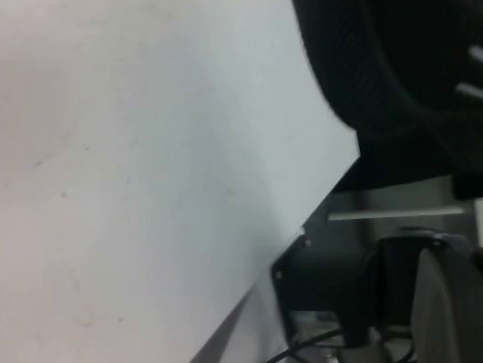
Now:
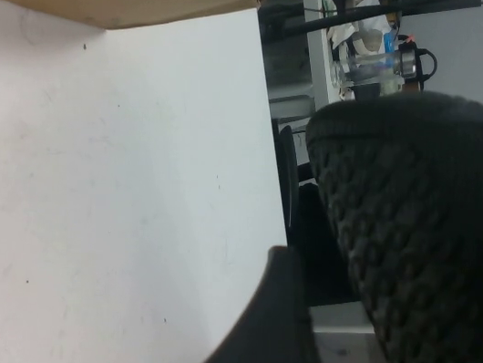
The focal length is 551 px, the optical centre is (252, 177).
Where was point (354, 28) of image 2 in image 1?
out of view
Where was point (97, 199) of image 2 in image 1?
[146, 69]
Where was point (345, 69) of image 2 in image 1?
out of view
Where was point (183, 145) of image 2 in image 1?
[231, 14]
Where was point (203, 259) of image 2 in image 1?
[264, 132]
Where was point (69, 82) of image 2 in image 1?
out of view
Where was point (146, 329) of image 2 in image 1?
[211, 197]
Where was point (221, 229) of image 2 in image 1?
[280, 102]
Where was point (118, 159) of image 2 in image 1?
[163, 28]
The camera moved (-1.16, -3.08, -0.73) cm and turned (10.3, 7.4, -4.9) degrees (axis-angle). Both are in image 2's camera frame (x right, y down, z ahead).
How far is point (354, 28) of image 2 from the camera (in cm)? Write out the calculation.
In image 1: out of view, so can't triangulate
Estimated depth ~ 164.3 cm
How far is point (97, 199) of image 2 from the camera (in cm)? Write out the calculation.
In image 1: (146, 69)
Lens distortion: small
With the camera's turn undone = (146, 69) rotated by (-10.3, -7.4, 4.9) degrees = (78, 156)
Shift in y = 156 - 199 = -43 px
Pixels from centre = 156 - 177 = -21 px
Depth = (focal length * move down - pixels from centre * move ahead) / shift = (551 * (-3.08) - (-21) * (-0.73)) / (-43) = (-1697.08 - 15.33) / (-43) = -1712.41 / (-43) = 39.8 cm
